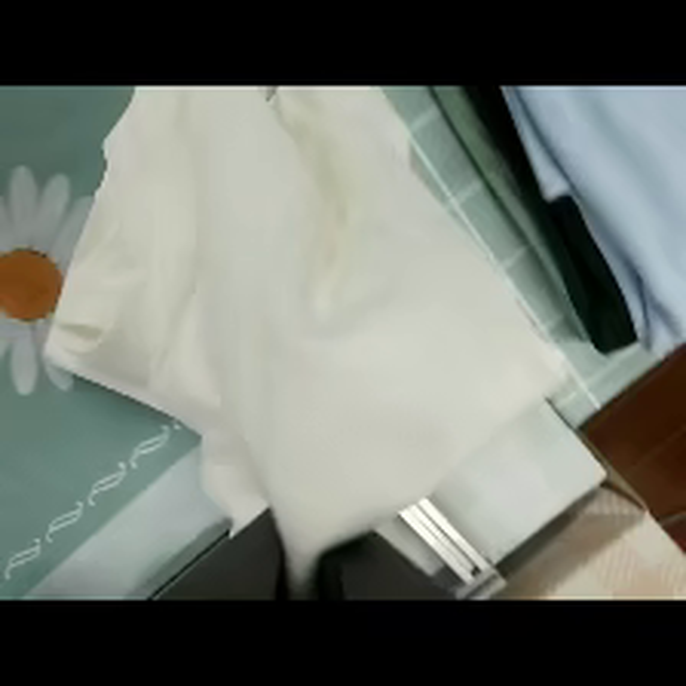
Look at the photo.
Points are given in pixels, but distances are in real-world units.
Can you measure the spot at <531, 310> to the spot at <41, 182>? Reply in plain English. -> Approximately 11.9 in.
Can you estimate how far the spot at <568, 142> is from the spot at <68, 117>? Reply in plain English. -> Roughly 10.5 in.
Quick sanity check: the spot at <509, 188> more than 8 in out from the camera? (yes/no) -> yes
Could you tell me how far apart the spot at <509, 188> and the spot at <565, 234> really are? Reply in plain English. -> I'd say 1.7 in.
